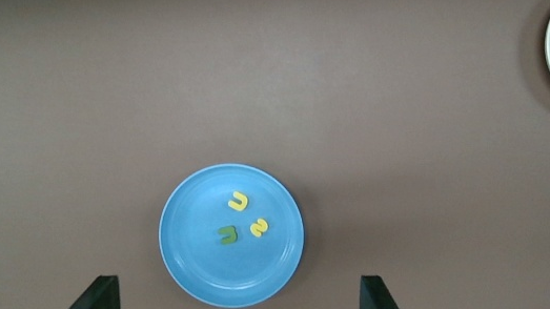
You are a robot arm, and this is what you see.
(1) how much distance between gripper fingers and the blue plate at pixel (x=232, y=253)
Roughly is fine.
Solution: 423 mm.
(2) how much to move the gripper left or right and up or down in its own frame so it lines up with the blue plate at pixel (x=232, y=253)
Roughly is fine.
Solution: 38 mm left, 147 mm down.
